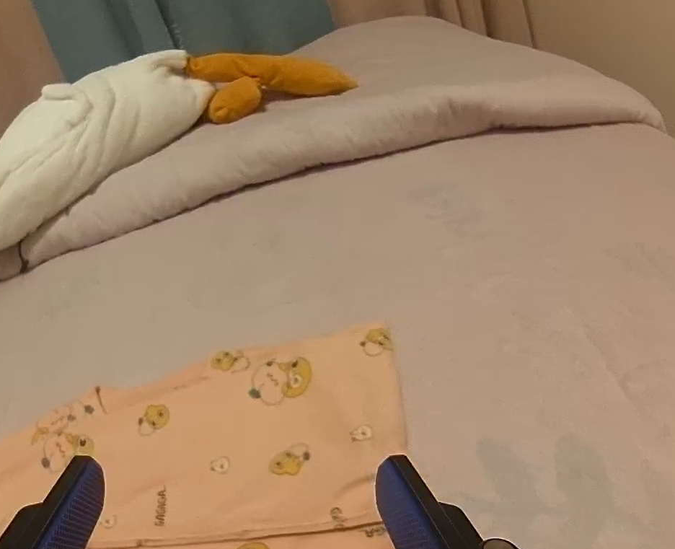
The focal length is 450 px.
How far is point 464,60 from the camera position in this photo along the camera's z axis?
2.541 feet

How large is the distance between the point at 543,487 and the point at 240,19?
1327 mm

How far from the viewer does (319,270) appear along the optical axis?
1.365 feet

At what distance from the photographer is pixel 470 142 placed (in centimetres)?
59.5

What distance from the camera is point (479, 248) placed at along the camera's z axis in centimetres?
39.6

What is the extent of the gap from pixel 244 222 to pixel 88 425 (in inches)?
12.08

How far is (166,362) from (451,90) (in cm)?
51.0

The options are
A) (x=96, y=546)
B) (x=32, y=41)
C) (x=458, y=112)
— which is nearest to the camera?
(x=96, y=546)

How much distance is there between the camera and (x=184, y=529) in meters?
0.217

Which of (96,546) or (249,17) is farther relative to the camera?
(249,17)

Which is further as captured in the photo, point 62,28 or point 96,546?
point 62,28

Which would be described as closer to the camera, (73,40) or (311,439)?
(311,439)

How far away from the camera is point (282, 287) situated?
1.328 ft

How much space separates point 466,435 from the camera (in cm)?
24.6

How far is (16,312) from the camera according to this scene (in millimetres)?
494

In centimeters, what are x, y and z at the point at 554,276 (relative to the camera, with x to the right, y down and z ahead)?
(18.5, -0.5, 34.7)

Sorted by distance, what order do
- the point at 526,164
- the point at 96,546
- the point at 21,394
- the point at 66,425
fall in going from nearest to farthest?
the point at 96,546, the point at 66,425, the point at 21,394, the point at 526,164

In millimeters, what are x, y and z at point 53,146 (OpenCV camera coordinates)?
(-403, -209, 545)

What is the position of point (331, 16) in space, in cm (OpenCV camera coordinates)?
(2.2, -79.8, 121.8)

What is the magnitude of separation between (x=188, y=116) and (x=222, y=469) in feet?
2.106

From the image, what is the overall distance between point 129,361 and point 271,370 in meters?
0.145

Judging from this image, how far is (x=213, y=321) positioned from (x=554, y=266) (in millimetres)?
307

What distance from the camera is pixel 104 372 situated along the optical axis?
355mm
